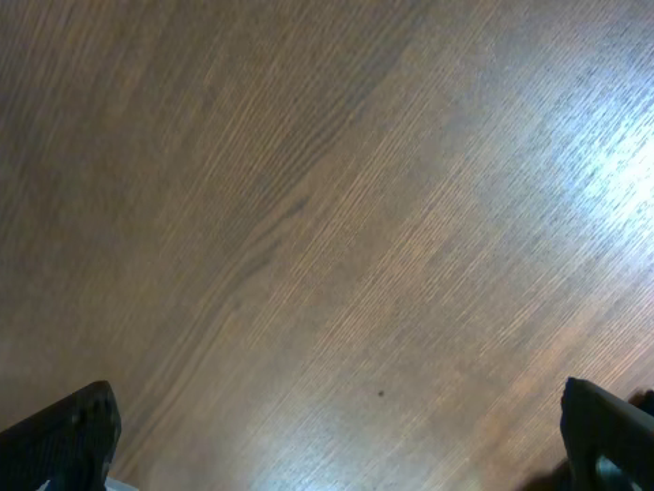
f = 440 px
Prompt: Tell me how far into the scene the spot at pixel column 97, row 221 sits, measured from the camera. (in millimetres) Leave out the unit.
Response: 317

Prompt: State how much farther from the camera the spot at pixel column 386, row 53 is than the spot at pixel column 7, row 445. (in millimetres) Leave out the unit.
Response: 204

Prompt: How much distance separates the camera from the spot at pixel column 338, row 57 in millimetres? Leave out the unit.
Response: 275

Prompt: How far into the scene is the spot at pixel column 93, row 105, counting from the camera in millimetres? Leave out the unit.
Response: 290

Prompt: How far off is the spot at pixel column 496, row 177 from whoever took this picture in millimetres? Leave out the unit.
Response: 297

